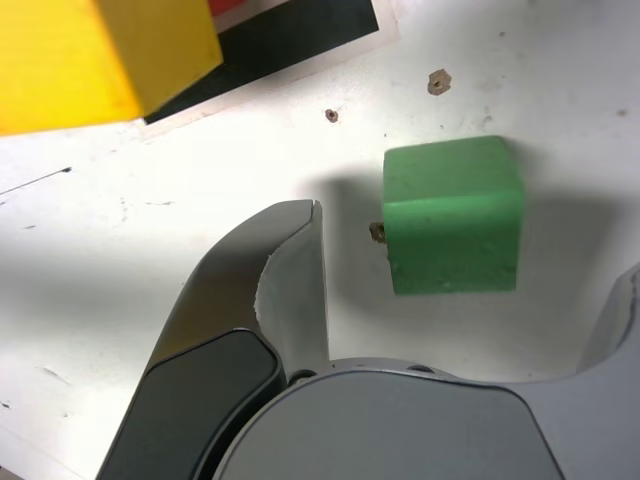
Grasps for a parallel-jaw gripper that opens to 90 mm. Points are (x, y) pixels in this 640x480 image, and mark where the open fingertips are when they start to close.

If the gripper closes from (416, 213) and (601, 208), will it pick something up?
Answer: No

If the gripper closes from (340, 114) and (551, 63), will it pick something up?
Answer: No

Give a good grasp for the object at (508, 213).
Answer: [[357, 207], [536, 190]]

